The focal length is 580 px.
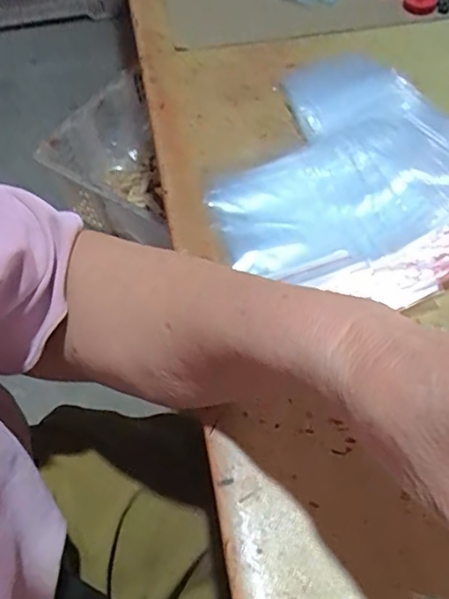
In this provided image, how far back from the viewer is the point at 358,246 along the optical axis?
377 millimetres

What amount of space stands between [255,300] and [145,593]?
305 mm

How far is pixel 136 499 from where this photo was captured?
1.402 ft

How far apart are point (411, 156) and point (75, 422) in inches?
13.01

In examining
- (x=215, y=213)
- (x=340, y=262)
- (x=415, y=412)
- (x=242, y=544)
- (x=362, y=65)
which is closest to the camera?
(x=415, y=412)

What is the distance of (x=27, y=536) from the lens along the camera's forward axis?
33.6 cm

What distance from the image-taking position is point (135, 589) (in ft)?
1.46

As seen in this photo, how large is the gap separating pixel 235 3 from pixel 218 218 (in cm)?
25.2

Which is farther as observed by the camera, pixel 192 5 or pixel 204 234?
pixel 192 5

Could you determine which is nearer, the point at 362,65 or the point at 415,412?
the point at 415,412

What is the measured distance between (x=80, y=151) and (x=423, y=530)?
965 mm

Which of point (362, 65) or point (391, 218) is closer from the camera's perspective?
point (391, 218)

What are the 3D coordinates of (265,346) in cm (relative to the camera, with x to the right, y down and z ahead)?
(1.7, 2.0, 24.1)

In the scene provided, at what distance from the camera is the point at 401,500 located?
29.5 cm

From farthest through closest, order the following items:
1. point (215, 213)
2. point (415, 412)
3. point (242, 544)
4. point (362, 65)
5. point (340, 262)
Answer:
1. point (362, 65)
2. point (215, 213)
3. point (340, 262)
4. point (242, 544)
5. point (415, 412)

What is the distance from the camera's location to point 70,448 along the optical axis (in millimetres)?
446

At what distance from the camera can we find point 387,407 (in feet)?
0.62

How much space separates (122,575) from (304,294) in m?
0.32

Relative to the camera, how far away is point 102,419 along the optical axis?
1.629 ft

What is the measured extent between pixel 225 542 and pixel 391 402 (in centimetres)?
14.4

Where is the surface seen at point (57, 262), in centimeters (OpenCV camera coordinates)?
(-9.6, -2.0, 33.8)

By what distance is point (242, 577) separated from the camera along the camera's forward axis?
0.898ft

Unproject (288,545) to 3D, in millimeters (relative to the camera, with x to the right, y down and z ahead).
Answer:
(32, 124, 280)
